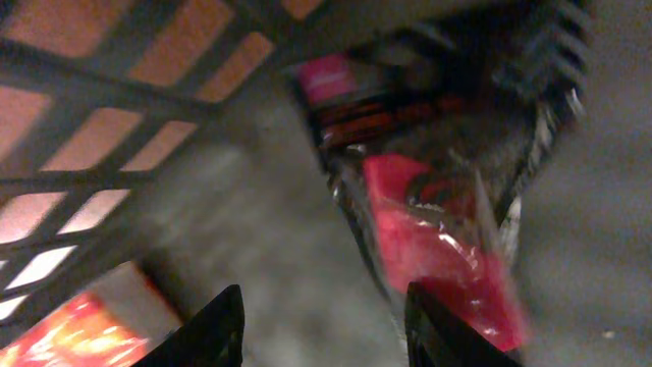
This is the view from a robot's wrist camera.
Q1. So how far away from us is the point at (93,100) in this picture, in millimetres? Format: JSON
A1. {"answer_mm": 74}

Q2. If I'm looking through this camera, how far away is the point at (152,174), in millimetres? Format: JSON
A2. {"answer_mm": 119}

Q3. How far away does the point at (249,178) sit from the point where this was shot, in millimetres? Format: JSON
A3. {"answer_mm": 129}

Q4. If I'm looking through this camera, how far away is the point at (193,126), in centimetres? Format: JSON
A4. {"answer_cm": 11.0}

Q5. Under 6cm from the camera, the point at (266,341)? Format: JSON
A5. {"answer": false}

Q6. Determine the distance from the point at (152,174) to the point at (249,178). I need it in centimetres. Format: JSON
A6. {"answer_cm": 3.4}

